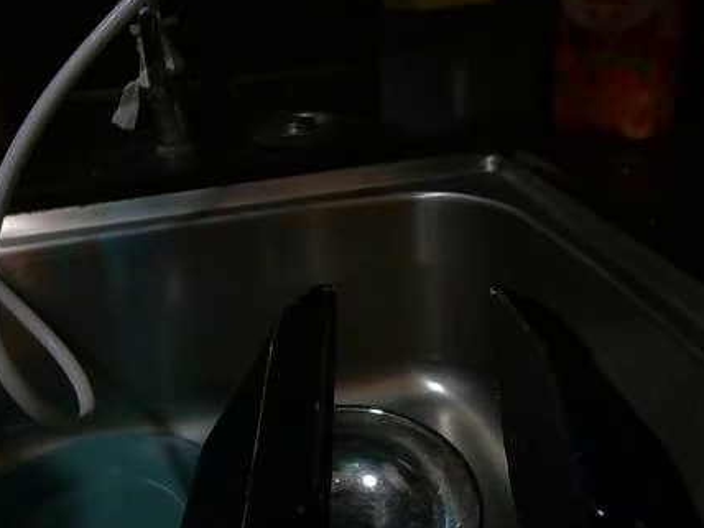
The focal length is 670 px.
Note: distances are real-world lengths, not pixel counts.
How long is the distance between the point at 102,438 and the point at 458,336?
0.951 ft

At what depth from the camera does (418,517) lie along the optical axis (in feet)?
1.365

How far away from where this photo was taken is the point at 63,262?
480 mm

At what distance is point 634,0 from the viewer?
17.30 inches

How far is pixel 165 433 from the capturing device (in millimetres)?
536

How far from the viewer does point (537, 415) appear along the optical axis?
8.8cm

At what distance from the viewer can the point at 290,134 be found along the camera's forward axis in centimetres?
54.4

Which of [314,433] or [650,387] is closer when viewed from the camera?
[314,433]

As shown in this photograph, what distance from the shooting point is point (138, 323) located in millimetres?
507

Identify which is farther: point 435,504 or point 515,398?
point 435,504

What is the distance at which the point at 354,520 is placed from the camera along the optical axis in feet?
1.405

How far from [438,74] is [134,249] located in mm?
270

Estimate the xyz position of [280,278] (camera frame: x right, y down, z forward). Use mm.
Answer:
(-55, 10, 513)

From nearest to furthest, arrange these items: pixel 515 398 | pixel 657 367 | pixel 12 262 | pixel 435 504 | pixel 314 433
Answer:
1. pixel 314 433
2. pixel 515 398
3. pixel 657 367
4. pixel 435 504
5. pixel 12 262

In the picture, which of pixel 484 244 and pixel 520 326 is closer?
pixel 520 326

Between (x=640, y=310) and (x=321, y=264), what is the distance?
242 mm

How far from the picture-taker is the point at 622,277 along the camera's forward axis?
14.57 inches

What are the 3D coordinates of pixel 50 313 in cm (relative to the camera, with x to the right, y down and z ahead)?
(-21.9, 3.5, 48.8)

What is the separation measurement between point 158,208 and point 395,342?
212 mm

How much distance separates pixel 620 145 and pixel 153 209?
0.353 m

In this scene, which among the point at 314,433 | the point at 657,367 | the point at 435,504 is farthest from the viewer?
the point at 435,504

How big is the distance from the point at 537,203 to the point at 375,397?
0.643 ft

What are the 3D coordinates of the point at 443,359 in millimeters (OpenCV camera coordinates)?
(72, 74, 533)
